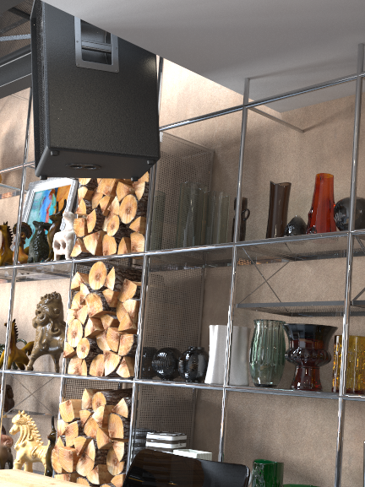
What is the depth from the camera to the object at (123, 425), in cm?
342.8
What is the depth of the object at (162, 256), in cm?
352.4
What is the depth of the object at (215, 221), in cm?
325.0
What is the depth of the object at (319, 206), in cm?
285.5
